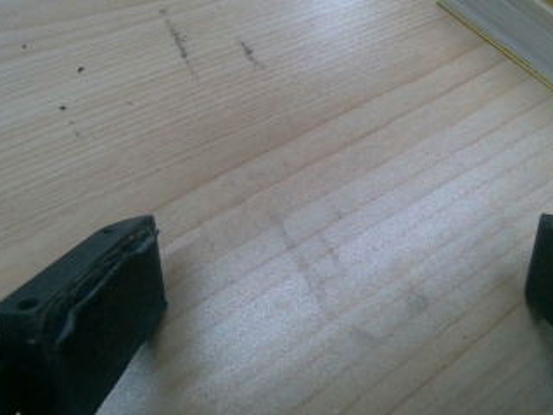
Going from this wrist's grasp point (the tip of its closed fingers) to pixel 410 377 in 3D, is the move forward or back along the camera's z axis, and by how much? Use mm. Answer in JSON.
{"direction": "back", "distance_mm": 26}

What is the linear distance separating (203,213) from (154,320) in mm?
32

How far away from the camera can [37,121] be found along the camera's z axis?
130 mm

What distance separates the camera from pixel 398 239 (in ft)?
0.334

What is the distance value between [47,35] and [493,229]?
0.560 ft

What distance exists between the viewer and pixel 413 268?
0.098 m

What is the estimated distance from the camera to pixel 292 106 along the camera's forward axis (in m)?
0.125

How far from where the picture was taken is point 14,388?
59 mm

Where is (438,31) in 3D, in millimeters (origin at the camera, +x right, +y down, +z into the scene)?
(61, -66, 136)

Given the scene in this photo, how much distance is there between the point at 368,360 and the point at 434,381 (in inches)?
0.63

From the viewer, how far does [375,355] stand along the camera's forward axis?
3.52 inches

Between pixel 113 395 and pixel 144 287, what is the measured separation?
0.031 m

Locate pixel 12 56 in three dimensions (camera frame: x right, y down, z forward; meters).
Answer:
(-0.096, -0.056, 0.144)

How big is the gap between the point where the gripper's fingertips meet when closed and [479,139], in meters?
0.055

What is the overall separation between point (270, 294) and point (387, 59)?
0.093 m

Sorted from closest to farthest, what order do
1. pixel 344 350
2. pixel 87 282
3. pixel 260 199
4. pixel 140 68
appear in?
1. pixel 87 282
2. pixel 344 350
3. pixel 260 199
4. pixel 140 68

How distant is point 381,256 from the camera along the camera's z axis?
100 millimetres

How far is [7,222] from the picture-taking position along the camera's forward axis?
11.4 centimetres

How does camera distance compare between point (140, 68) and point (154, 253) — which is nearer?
point (154, 253)

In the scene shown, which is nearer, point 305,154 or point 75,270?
point 75,270

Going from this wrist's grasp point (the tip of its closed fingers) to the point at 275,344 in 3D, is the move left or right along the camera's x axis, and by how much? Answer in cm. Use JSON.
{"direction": "left", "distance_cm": 1.8}

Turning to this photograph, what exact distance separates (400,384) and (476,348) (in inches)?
0.83

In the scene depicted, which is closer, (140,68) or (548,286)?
(548,286)

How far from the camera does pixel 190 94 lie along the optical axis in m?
0.130

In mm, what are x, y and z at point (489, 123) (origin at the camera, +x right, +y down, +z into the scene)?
(69, -27, 117)

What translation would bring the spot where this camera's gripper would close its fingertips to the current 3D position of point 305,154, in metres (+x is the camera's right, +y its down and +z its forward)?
(-0.009, -0.024, 0.004)

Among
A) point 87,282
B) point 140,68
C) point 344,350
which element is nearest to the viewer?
point 87,282
